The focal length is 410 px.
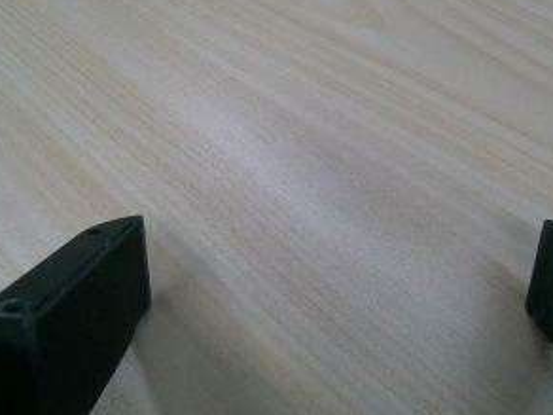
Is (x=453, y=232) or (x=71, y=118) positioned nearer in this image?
(x=453, y=232)

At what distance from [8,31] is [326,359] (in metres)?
0.151

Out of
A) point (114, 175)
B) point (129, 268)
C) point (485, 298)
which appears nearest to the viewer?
point (129, 268)

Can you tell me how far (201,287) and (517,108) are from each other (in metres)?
0.107

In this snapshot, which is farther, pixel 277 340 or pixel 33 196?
pixel 33 196

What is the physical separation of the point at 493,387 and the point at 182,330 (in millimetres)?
71

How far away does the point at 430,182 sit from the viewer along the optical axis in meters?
0.112

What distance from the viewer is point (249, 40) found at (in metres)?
0.140

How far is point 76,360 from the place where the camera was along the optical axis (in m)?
0.062

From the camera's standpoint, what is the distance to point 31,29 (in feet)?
0.480

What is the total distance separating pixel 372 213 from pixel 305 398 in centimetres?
4.8

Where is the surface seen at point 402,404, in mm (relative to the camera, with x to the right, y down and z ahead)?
(27, 42, 88)

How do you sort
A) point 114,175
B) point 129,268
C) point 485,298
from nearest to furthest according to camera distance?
1. point 129,268
2. point 485,298
3. point 114,175

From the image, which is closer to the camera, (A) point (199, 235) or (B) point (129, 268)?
(B) point (129, 268)

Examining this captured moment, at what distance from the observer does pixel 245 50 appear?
0.137 m

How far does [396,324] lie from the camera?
9.5 cm

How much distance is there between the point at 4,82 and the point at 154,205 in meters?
0.071

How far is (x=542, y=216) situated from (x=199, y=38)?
11.9cm

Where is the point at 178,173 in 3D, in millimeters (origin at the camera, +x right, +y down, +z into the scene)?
(-27, -10, 117)

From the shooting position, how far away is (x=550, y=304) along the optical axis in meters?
0.076

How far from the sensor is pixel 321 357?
0.093 metres

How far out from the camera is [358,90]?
0.128 m

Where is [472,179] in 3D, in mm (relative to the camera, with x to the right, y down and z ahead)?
(55, -8, 112)
